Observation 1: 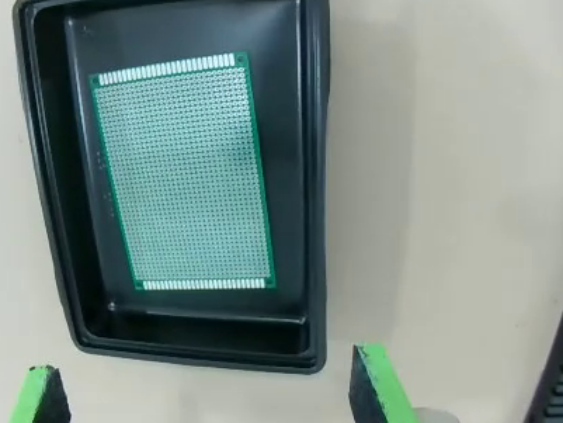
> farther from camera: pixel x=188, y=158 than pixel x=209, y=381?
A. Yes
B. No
B
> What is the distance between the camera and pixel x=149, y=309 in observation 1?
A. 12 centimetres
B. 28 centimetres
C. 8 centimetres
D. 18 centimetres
B
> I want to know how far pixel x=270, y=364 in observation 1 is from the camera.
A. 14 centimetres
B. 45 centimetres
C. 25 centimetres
C
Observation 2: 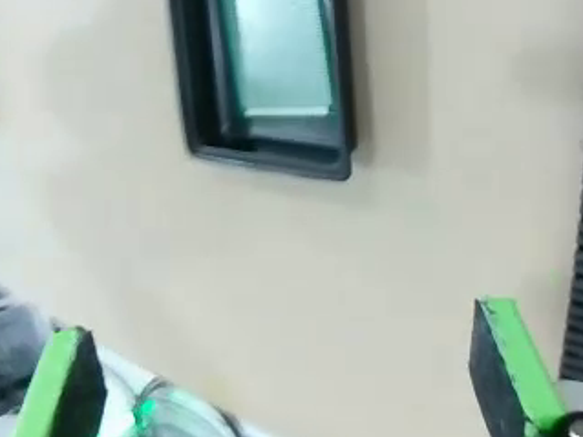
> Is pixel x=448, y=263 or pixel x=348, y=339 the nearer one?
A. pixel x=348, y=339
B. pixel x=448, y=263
B
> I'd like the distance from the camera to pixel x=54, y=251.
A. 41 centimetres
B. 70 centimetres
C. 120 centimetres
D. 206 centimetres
B
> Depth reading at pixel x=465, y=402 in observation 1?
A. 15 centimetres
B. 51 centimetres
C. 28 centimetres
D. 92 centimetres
C
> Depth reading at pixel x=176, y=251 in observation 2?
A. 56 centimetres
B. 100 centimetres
A
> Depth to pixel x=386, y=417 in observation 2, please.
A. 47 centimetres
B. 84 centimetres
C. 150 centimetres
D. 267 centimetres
A
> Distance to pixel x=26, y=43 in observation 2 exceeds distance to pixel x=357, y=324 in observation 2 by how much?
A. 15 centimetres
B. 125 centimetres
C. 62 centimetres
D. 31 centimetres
A
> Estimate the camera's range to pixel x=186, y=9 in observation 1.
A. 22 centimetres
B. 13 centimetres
A
